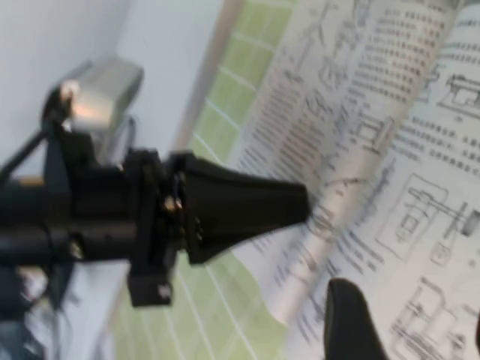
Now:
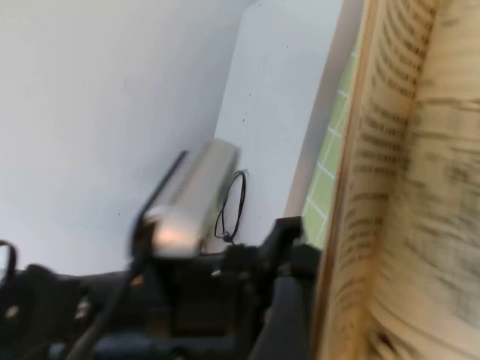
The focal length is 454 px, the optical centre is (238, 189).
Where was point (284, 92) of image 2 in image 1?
[184, 39]
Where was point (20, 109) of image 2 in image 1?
out of view
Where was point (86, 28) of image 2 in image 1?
out of view
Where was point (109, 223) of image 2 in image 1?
out of view
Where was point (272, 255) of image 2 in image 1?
moved
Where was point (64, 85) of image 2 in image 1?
out of view
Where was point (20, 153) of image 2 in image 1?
out of view
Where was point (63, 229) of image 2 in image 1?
out of view
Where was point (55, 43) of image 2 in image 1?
out of view
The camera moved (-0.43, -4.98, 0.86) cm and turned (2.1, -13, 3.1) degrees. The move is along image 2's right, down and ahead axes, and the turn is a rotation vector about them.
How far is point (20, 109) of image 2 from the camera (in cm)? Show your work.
In image 1: out of view, so can't triangulate
Depth by eye ≈ 94.3 cm
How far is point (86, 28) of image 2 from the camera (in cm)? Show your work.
In image 1: out of view, so can't triangulate
Depth by eye ≈ 90.8 cm
